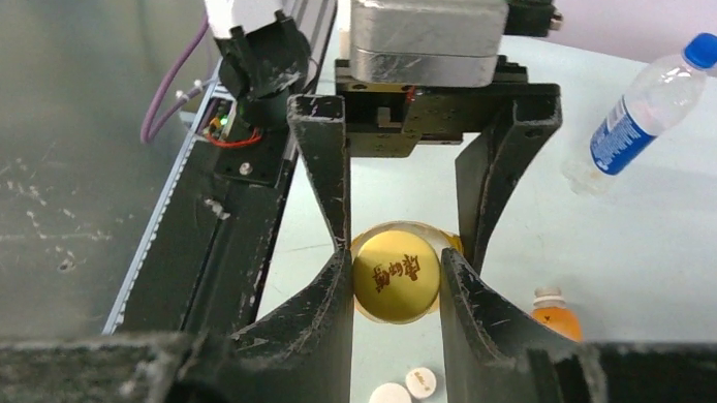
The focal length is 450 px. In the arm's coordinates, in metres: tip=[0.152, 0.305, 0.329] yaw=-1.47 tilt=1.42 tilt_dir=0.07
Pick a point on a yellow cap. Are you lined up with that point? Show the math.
Yellow cap: at (395, 260)
Spot straight below the gripper: (398, 257)
Gap right in the image ≈ -0.003 m
Gap up in the image ≈ -0.007 m
Image right, in the arm's axes = (cos(yaw), sin(yaw)) = (cos(-1.47), sin(-1.47)) = (0.101, -0.995)
Image up, in the arm's axes = (-sin(yaw), cos(yaw)) = (0.995, 0.101)
Move = gap right * image right + gap up * image up = -0.003 * (0.101, -0.995) + (-0.007) * (0.995, 0.101) = (-0.007, 0.002) m
New position = tip + move = (0.152, 0.305) + (-0.007, 0.002) = (0.145, 0.307) m
Distance to move = sqrt((-0.007)^2 + 0.002^2) = 0.007 m
Lined up (within 0.02 m)? 0.007 < 0.02, so yes
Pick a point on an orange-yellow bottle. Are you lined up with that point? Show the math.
Orange-yellow bottle: at (550, 312)
Spot straight below the gripper: (398, 257)
Gap right in the image ≈ 0.193 m
Gap up in the image ≈ 0.070 m (measured parallel to the ground, though from here the point appears below the landing spot)
Image right, in the arm's axes = (cos(yaw), sin(yaw)) = (cos(-1.47), sin(-1.47)) = (0.101, -0.995)
Image up, in the arm's axes = (-sin(yaw), cos(yaw)) = (0.995, 0.101)
Move = gap right * image right + gap up * image up = 0.193 * (0.101, -0.995) + 0.070 * (0.995, 0.101) = (0.089, -0.185) m
New position = tip + move = (0.152, 0.305) + (0.089, -0.185) = (0.241, 0.120) m
Distance to move = sqrt(0.089^2 + (-0.185)^2) = 0.205 m
Lined up (within 0.02 m)? 0.205 >= 0.02, so no
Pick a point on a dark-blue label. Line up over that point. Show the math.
Dark-blue label: at (620, 141)
Spot straight below the gripper: (398, 257)
Gap right in the image ≈ 0.280 m
Gap up in the image ≈ 0.248 m
Image right, in the arm's axes = (cos(yaw), sin(yaw)) = (cos(-1.47), sin(-1.47)) = (0.101, -0.995)
Image up, in the arm's axes = (-sin(yaw), cos(yaw)) = (0.995, 0.101)
Move = gap right * image right + gap up * image up = 0.280 * (0.101, -0.995) + 0.248 * (0.995, 0.101) = (0.275, -0.254) m
New position = tip + move = (0.152, 0.305) + (0.275, -0.254) = (0.427, 0.051) m
Distance to move = sqrt(0.275^2 + (-0.254)^2) = 0.374 m
Lined up already (within 0.02 m)? 0.374 >= 0.02, so no
